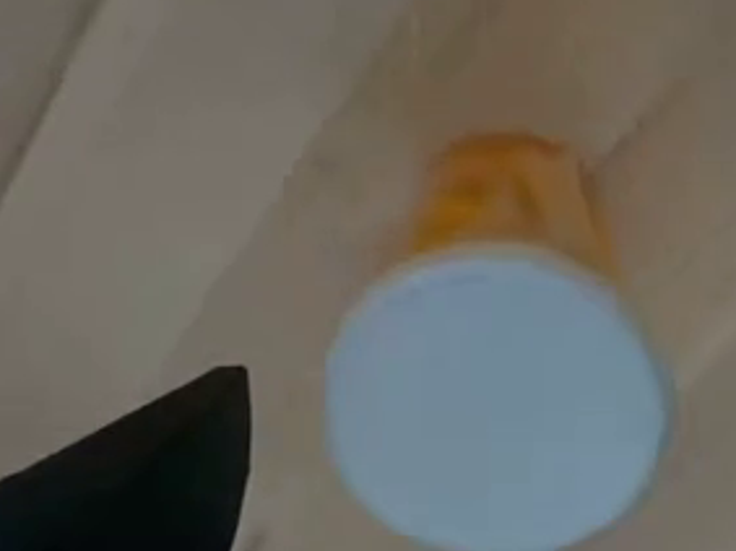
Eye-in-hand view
the orange medicine bottle at pixel (500, 398) camera range	0.104 m
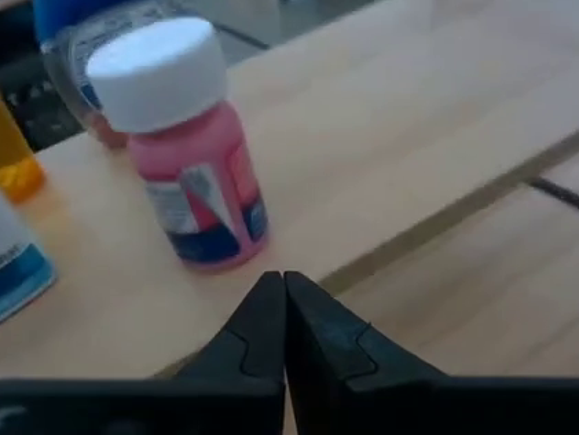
the pink bottle at pixel (194, 161) camera range	0.126 m
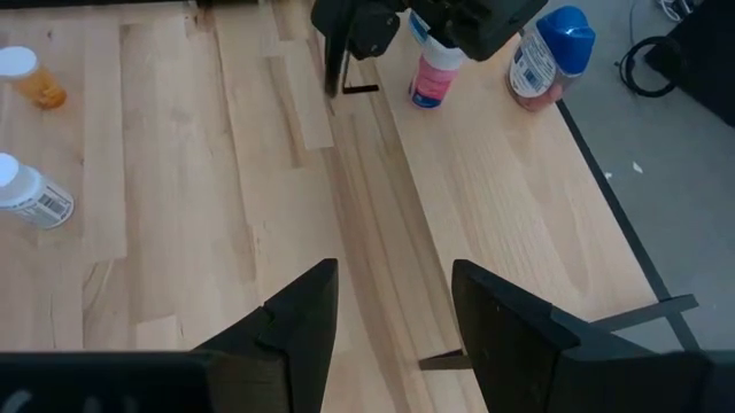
the blue-lidded bottle at pixel (548, 52) camera range	0.356 m
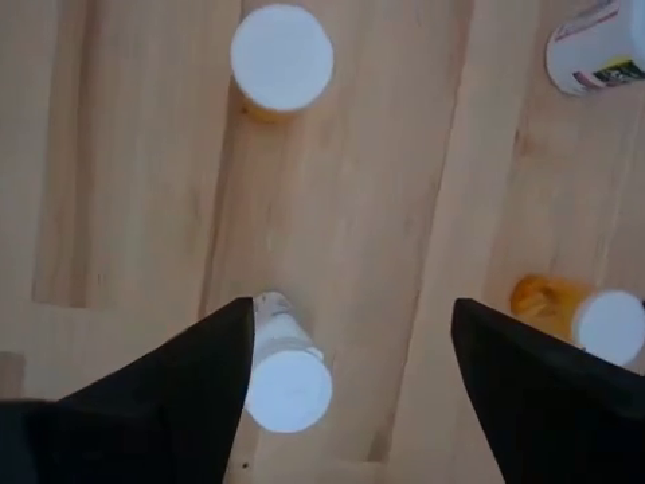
the white-capped bottle at pixel (288, 390) camera range	0.187 m
